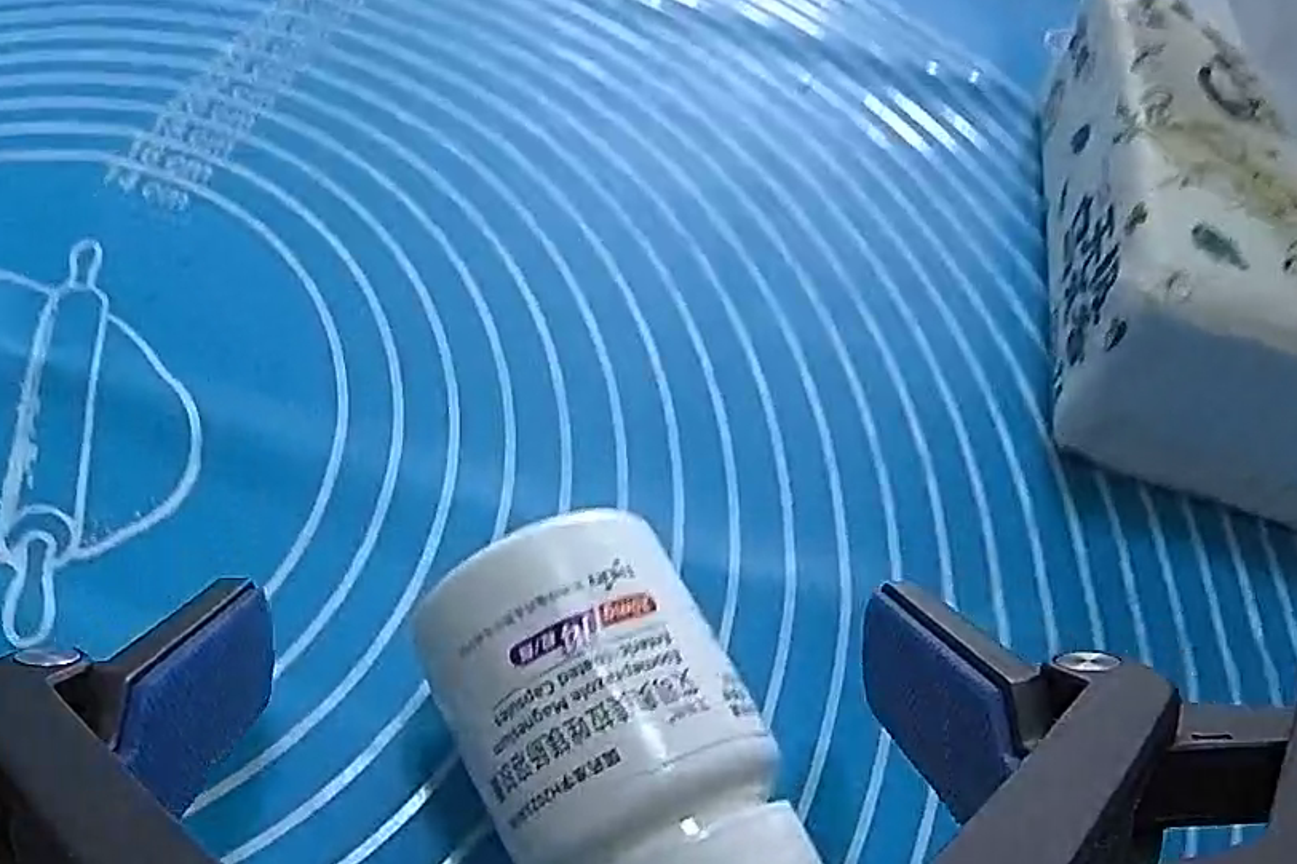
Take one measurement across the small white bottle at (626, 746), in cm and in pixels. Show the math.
Real size ~ 3.5 cm
Endpoints: (490, 813), (747, 688)
Size in the image = sqrt((747 - 490)**2 + (813 - 688)**2) = 286 px
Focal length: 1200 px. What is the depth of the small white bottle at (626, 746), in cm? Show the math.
Depth = focal length * real size / size in the image = 1200 * 3.5 / 286 = 14.7 cm
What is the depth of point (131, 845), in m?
0.068
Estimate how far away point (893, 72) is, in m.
0.314
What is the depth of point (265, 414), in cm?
20.2
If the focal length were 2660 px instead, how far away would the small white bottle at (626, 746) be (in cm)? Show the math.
Depth = focal length * real size / size in the image = 2660 * 3.5 / 286 = 32.6 cm
